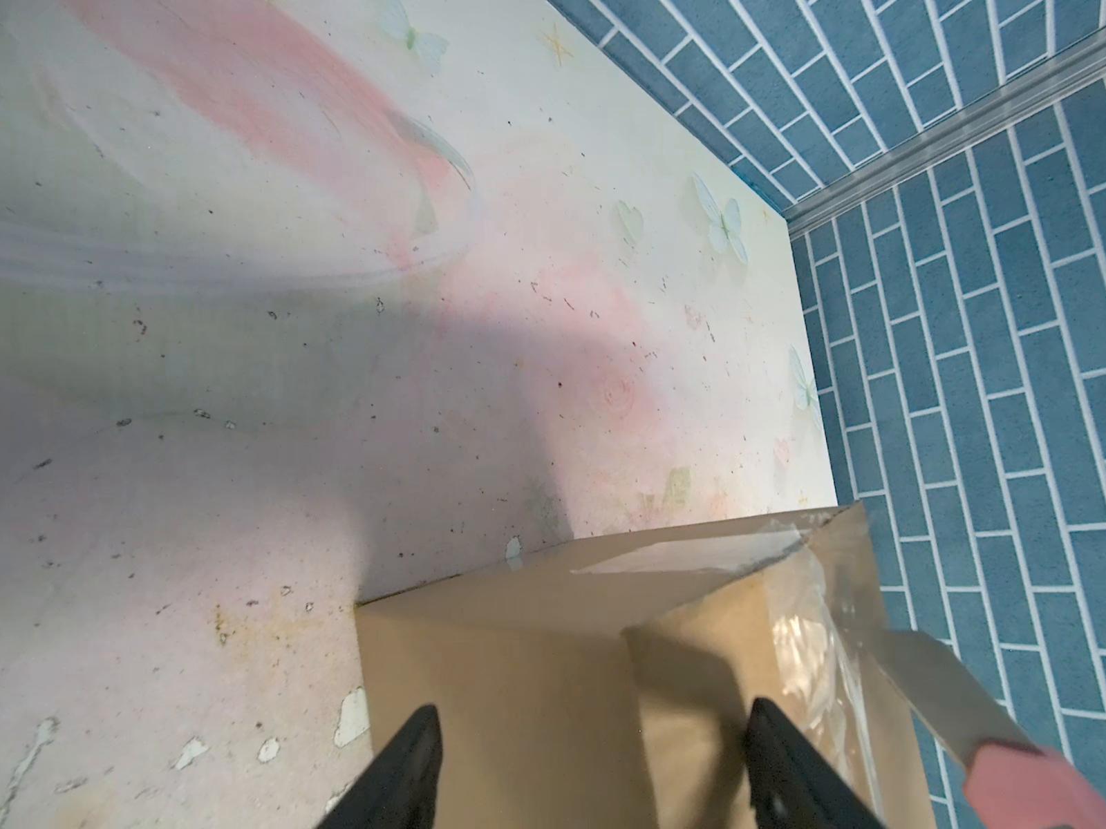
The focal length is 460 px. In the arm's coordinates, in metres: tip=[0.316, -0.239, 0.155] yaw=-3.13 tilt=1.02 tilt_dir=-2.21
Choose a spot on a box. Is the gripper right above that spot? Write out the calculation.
Box: at (596, 658)
Spot straight below the gripper: (585, 723)
Gap right in the picture ~ -0.007 m, ignoring height (the point only appears right of the landing spot because of the viewpoint)
Gap up in the picture ~ 0.012 m
Picture right, in the arm's axes = (cos(yaw), sin(yaw)) = (cos(-3.13), sin(-3.13)) = (-1.000, -0.012)
Picture up, in the arm's axes = (-sin(yaw), cos(yaw)) = (0.012, -1.000)
Move = gap right * picture right + gap up * picture up = -0.007 * (-1.000, -0.012) + 0.012 * (0.012, -1.000) = (0.007, -0.012) m
Goal = tip + move = (0.316, -0.239) + (0.007, -0.012) = (0.323, -0.251) m
Distance to move = sqrt(0.007**2 + (-0.012)**2) = 0.014 m
Lined up (within 0.02 m)? 0.014 < 0.02, so yes
